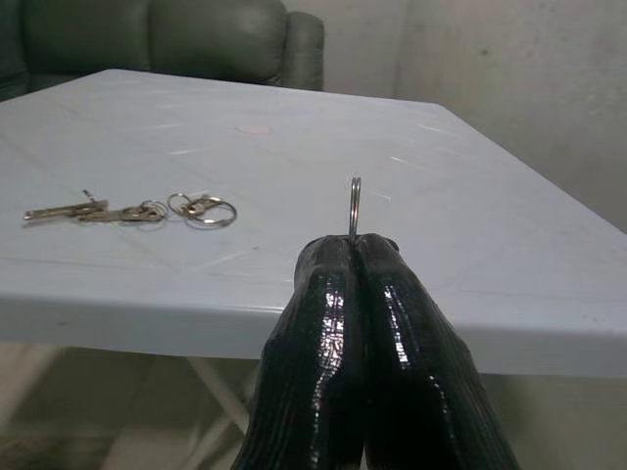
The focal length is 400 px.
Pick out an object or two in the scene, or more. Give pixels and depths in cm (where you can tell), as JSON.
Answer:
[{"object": "keys", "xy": [138, 210], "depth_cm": 31.4}, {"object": "small metal ring", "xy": [353, 204]}]

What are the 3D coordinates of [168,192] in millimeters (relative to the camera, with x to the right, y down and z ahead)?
(-126, -33, 349)

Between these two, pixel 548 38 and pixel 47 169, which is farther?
pixel 548 38

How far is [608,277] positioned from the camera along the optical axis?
0.292 meters

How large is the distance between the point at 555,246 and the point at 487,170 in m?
0.197

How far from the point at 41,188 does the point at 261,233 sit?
7.80 inches

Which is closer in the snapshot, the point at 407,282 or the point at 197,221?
the point at 407,282

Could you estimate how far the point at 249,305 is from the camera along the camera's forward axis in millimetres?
240

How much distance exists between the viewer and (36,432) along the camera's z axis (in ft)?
2.994

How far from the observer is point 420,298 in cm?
6.9

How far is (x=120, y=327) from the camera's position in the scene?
0.808 feet

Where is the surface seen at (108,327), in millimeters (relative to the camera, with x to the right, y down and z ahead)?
(-127, 61, 246)

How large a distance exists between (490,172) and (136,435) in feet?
3.087

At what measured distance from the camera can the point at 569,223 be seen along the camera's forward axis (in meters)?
0.380

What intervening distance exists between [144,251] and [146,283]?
0.038 meters

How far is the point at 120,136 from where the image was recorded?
488 mm

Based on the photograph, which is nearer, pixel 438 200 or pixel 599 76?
pixel 438 200

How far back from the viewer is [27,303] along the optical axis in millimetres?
239
